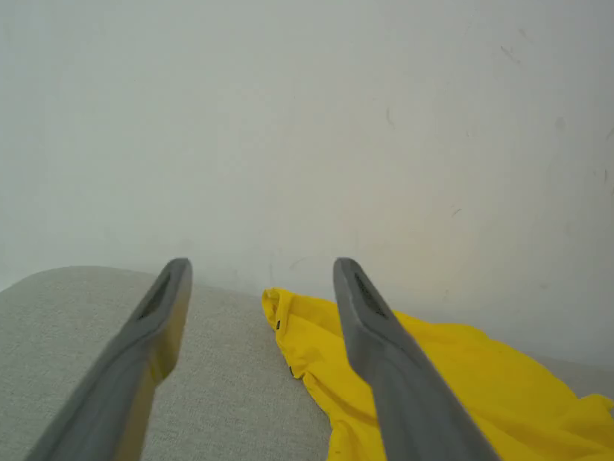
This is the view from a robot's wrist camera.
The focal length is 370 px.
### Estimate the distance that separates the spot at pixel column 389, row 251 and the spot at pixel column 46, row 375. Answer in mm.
approx. 427 mm

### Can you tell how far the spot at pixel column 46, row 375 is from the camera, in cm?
approx. 28.3 cm

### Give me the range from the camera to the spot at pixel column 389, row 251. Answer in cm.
approx. 54.3 cm

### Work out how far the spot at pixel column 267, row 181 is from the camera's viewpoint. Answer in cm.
approx. 51.8 cm

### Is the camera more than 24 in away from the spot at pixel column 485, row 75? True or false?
false

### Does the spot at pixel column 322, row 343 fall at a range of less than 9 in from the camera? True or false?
false

